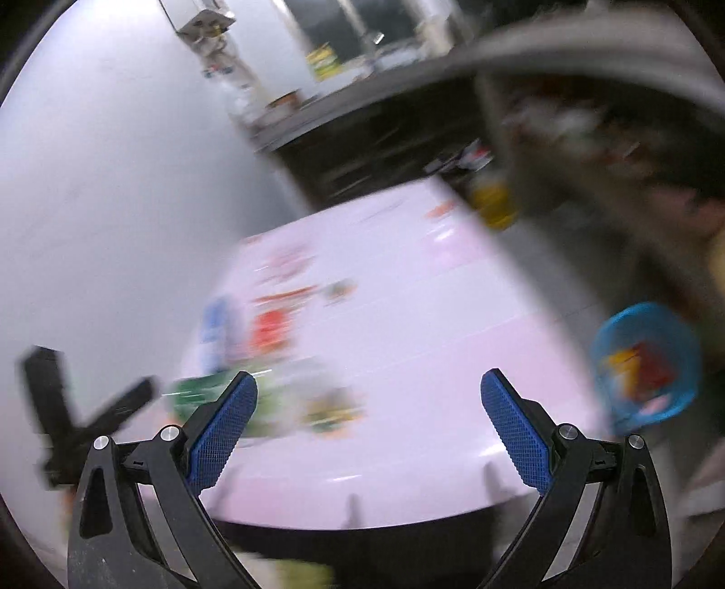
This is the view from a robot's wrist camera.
how far away is the spot at pixel (151, 217) from the camera in this shot
(Unit: centimetres) 49.5
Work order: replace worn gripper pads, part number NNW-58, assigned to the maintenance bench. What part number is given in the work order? NNW-58
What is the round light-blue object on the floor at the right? It looks like a plastic basin or bucket with some red and yellow things in it.
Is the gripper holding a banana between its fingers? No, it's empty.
Estimate the camera's range to the spot at pixel (577, 304). (Unit: centimetres) 68.9
From where the camera is, is the spot at pixel (204, 394) the more distant one compared to the spot at pixel (475, 486)? Yes
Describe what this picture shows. A blurry view from above an open gripper with blue pads shows a pale pink and white table with several items on it, in a room with a counter and a window at the back.
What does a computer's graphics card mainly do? It processes and produces the images shown on the screen.
